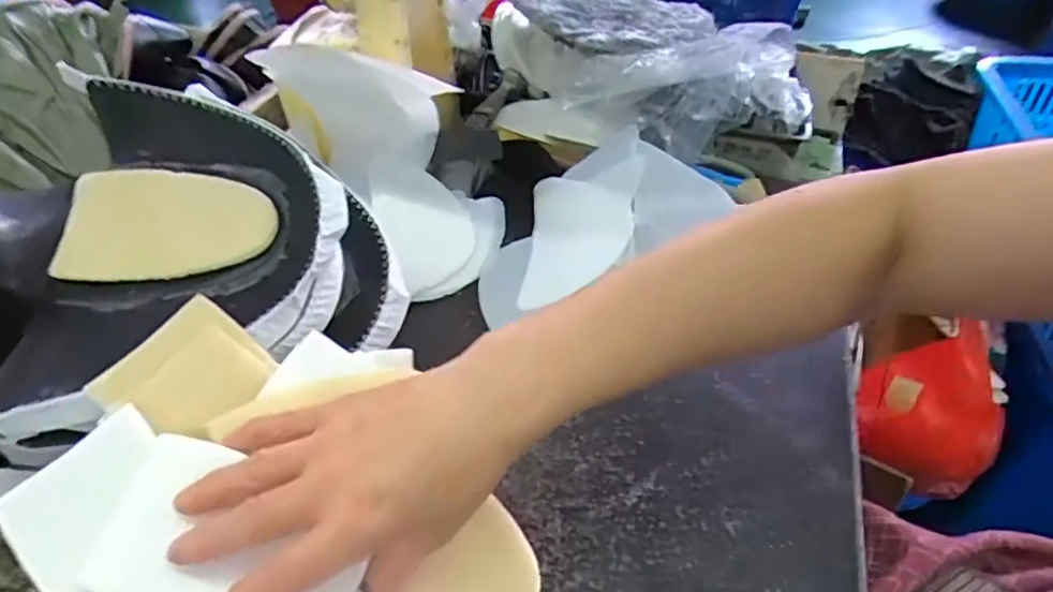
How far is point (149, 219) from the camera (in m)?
0.352
